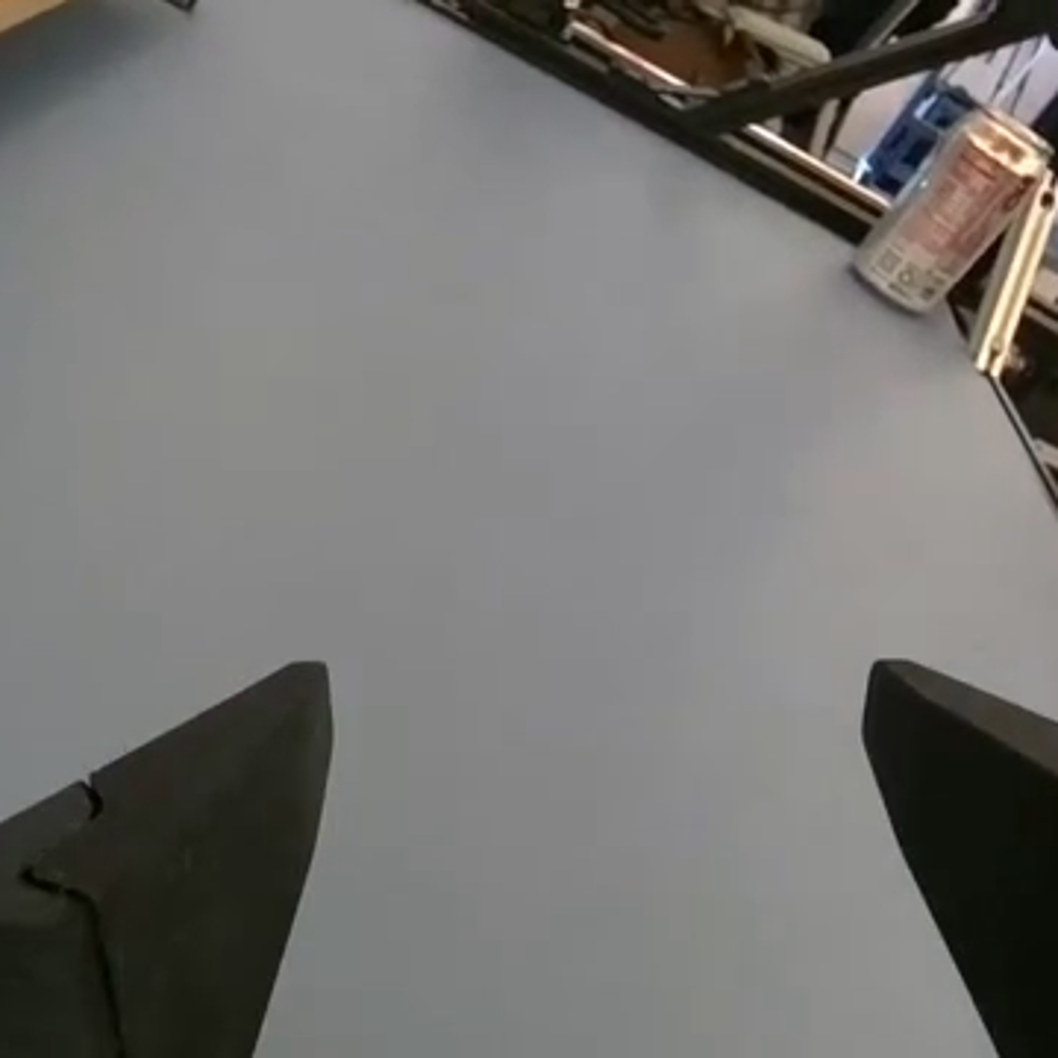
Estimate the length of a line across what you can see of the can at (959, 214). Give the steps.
True span: about 6.6 cm
Edge pixels: (914, 179), (995, 242)
Span in pixels = sqrt((995 - 914)^2 + (242 - 179)^2) = 103 px
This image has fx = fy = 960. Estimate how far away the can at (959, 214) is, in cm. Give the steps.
Depth = focal length * true span / span in pixels = 960 * 6.6 / 103 = 61.5 cm
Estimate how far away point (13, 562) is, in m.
0.208
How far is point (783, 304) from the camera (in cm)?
55.0
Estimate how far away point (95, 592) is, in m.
0.213
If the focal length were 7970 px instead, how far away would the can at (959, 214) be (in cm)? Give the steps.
Depth = focal length * true span / span in pixels = 7970 * 6.6 / 103 = 510.7 cm
